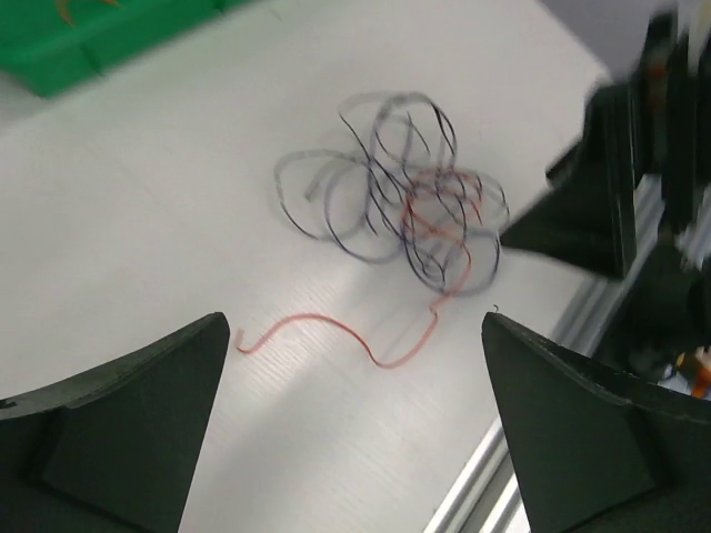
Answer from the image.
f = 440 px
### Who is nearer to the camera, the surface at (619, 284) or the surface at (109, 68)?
The surface at (109, 68).

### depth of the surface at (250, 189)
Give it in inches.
14.7 inches.

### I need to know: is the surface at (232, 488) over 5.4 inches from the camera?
Yes.

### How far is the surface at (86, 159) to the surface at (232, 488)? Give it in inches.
10.9 inches.

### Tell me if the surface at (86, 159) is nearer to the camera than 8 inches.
No.

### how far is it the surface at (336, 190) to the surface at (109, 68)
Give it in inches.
8.5 inches.

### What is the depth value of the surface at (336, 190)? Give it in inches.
15.5 inches.

